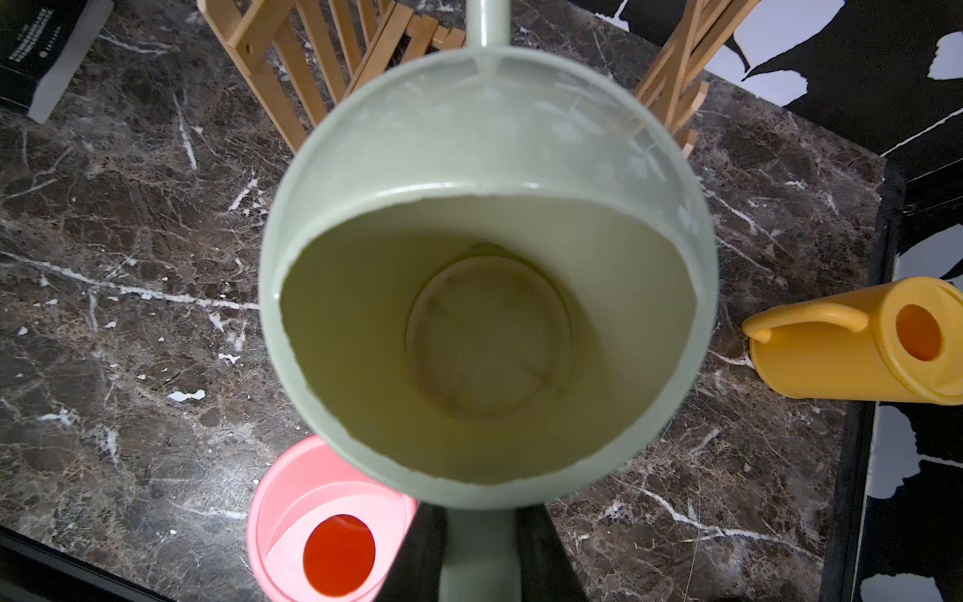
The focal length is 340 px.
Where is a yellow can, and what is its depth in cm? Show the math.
Location: (867, 343)
Endpoints: (852, 291), (852, 399)
Apparent span = 399 - 291 = 108 px
Real span ~ 9.0 cm
Distance from the camera = focal length * real span / apparent span = 340 * 9.0 / 108 = 28.3 cm
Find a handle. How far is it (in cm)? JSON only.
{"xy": [827, 312], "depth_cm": 27.5}
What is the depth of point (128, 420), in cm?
29.7
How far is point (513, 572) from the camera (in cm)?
7.7
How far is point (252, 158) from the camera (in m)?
0.35
